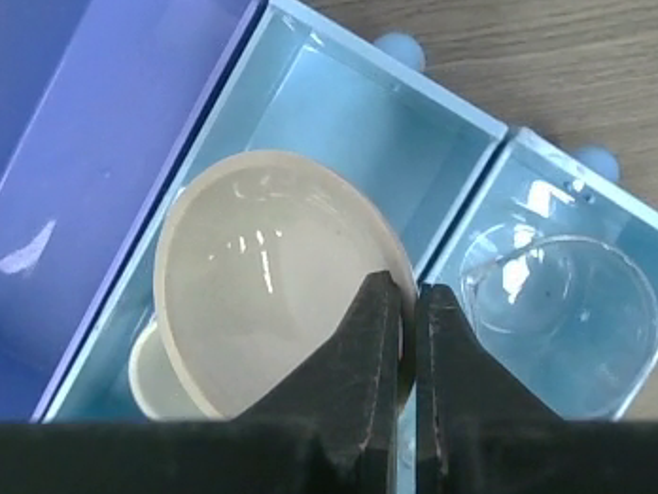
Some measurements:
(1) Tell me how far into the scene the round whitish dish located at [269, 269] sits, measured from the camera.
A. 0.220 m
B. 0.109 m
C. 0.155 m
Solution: C. 0.155 m
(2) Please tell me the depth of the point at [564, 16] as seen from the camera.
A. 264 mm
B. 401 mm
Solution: A. 264 mm
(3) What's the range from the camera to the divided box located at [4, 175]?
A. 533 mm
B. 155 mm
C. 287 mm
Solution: C. 287 mm
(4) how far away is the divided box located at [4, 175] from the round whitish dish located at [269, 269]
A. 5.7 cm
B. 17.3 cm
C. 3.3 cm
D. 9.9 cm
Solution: B. 17.3 cm
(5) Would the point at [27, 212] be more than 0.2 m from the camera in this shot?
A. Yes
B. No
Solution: A. Yes
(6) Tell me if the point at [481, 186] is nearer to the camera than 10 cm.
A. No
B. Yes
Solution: A. No
